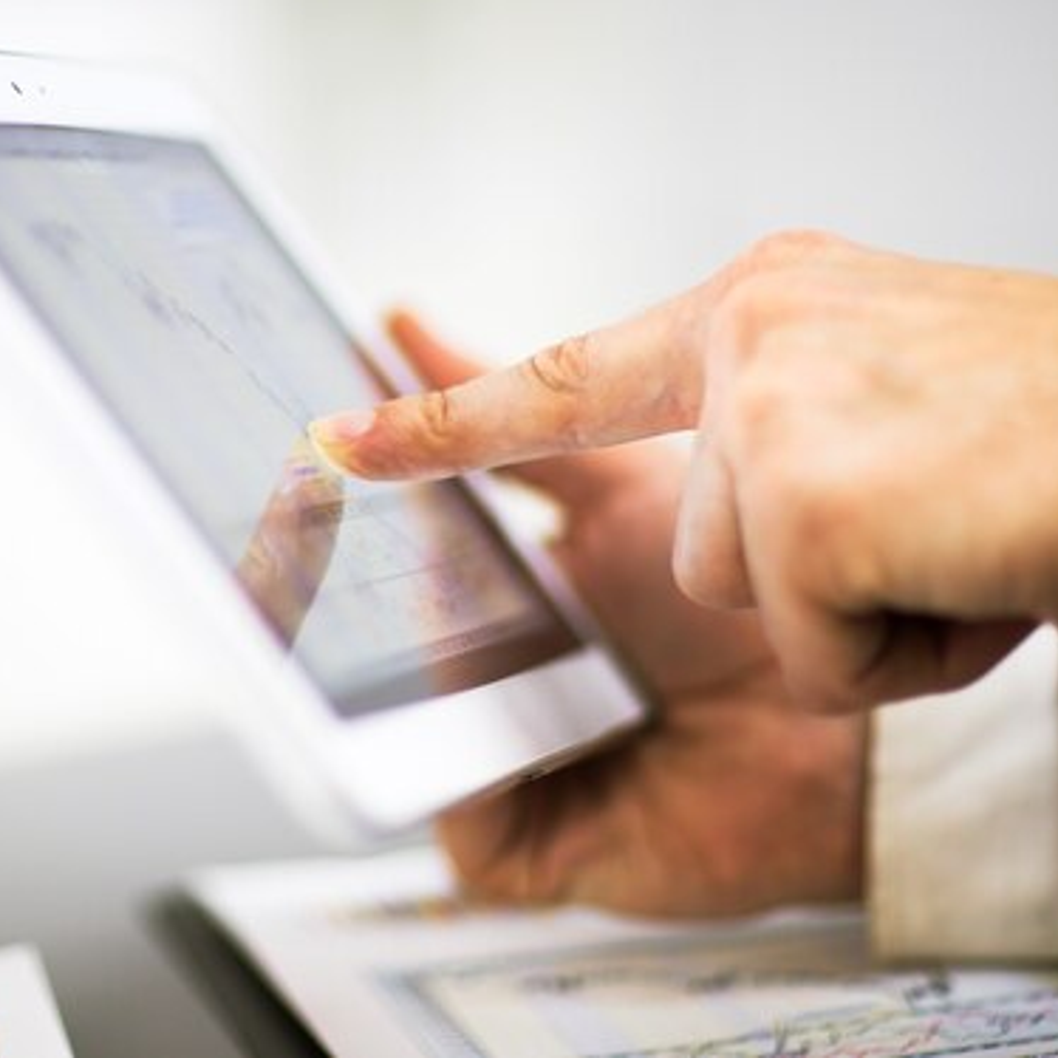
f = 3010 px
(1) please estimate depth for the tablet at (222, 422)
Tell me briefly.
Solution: I'd estimate 57.1 cm.
